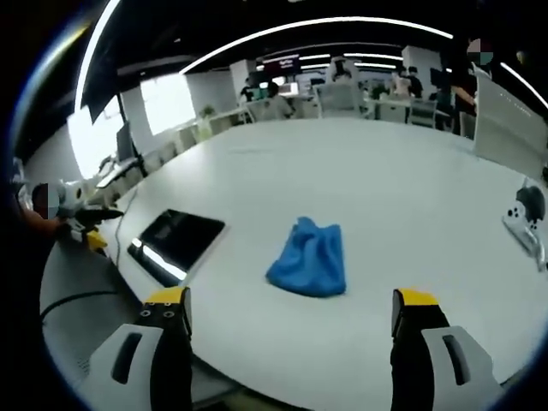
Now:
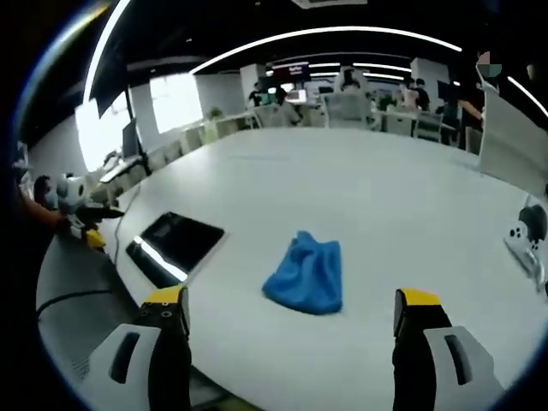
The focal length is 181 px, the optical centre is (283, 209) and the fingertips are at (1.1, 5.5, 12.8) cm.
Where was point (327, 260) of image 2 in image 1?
[329, 244]
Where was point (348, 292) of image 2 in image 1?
[352, 273]
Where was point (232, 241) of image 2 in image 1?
[233, 234]
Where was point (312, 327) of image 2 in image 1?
[315, 312]
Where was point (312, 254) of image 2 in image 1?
[313, 238]
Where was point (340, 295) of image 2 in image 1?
[343, 277]
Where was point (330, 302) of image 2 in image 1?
[335, 284]
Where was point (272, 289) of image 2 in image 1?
[276, 275]
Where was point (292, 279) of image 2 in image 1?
[295, 264]
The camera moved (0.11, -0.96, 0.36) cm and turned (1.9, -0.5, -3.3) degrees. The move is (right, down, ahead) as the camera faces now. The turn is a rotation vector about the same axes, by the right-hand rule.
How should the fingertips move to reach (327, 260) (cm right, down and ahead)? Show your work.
Same point in image 1: (329, 244)
Lens distortion: small
Corrected for the turn = (329, 244) rotated by (-1.9, 0.5, 3.3) degrees = (329, 253)
Shift in y = 253 - 260 = -7 px, too small to triangulate
Estimated depth ≈ 22.2 cm
Right of the camera ≈ 5.7 cm
Down from the camera ≈ 6.7 cm
Offset = (right, down, depth) - fingertips = (5.7, 6.7, 22.2) - (1.1, 5.5, 12.8) = (4.6, 1.2, 9.4) cm
Would closing now pinch that exact spot? no
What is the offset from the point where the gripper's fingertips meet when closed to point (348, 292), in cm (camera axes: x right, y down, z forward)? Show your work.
Same point in image 1: (352, 273)
Lens distortion: too large to triangulate
Estimated depth ≈ 19.5 cm
Right of the camera ≈ 8.1 cm
Down from the camera ≈ 10.2 cm
Offset = (right, down, depth) - fingertips = (8.1, 10.2, 19.5) - (1.1, 5.5, 12.8) = (7.0, 4.7, 6.7) cm
Would closing now pinch that exact spot? no
